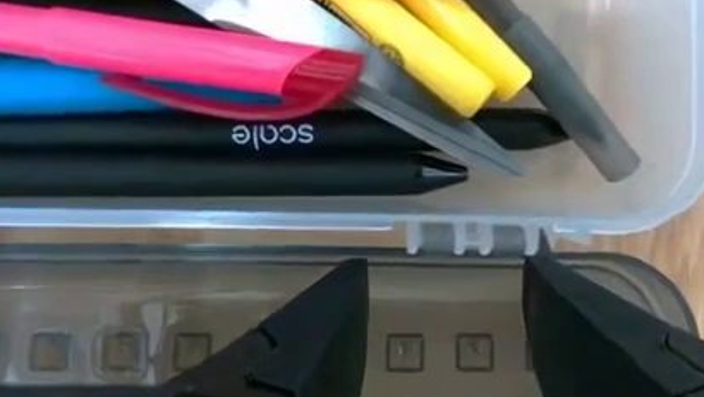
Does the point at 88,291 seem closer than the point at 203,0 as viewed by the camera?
No

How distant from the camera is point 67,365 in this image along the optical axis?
0.458ft

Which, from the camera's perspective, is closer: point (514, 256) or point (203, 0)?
point (203, 0)

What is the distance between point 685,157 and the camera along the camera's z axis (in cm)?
13.3

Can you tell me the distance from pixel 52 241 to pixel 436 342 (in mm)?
95

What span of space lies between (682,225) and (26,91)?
0.157m

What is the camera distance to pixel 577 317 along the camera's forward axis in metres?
0.078

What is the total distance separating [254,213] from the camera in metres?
0.135

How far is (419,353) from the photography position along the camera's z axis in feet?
0.443

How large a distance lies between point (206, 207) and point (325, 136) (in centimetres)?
3.4

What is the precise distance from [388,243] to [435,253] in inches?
0.46

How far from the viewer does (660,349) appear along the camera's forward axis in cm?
6.5

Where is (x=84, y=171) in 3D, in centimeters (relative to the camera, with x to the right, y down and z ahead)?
(-5.9, -0.6, 12.9)

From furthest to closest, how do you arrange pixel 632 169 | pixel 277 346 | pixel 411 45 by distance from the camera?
pixel 632 169 > pixel 411 45 > pixel 277 346

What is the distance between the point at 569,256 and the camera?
0.133 meters

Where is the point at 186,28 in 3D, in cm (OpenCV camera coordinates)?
(-3.2, -3.3, 11.1)

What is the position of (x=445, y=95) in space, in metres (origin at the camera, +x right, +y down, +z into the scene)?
(0.019, -0.021, 0.109)

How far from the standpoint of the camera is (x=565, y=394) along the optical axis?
0.273 feet

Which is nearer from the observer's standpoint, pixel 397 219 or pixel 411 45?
pixel 411 45

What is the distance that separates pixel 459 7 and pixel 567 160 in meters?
0.050

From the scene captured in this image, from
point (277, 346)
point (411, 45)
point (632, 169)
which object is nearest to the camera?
point (277, 346)

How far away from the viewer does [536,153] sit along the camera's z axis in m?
0.134
